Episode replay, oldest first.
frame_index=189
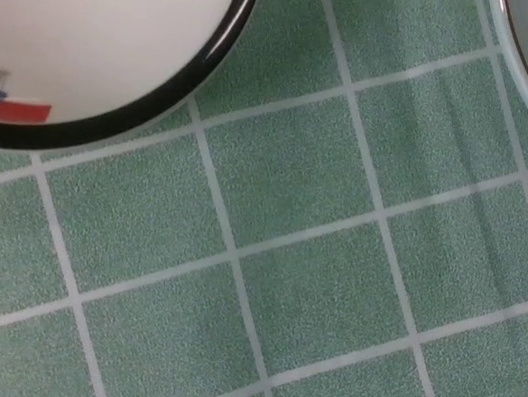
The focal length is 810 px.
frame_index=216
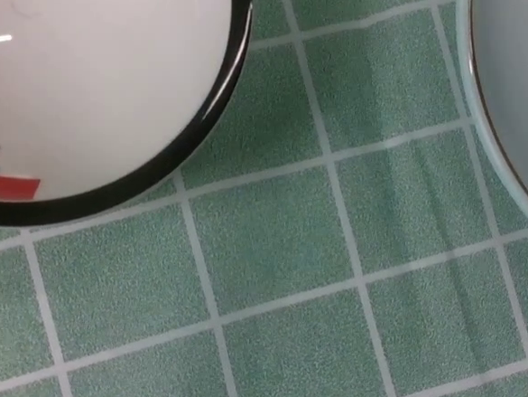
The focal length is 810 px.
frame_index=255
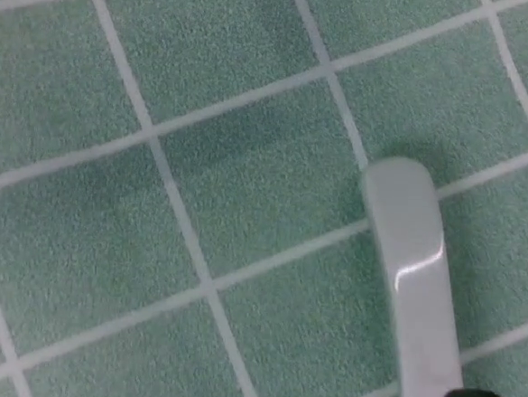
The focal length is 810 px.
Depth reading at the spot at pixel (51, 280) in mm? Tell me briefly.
About 179 mm.

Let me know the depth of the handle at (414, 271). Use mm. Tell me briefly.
192 mm from the camera.

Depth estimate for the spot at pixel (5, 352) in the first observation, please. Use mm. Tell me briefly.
The camera is 231 mm from the spot at pixel (5, 352) in the first observation.

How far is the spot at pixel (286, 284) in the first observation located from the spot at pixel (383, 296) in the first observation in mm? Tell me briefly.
30 mm

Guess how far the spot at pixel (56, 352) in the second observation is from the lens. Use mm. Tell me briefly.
It's roughly 240 mm from the lens.

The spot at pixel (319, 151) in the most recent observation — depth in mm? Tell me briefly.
The camera is 196 mm from the spot at pixel (319, 151) in the most recent observation.

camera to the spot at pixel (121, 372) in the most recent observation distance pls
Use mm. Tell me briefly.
Somewhere near 178 mm.

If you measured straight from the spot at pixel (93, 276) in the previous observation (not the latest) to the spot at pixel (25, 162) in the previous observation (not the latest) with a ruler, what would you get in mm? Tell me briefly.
Close to 47 mm.

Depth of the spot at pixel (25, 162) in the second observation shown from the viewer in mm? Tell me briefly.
About 211 mm.

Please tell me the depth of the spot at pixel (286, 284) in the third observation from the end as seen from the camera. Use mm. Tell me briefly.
I'd say 242 mm.

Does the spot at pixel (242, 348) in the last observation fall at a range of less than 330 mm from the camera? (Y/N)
Y

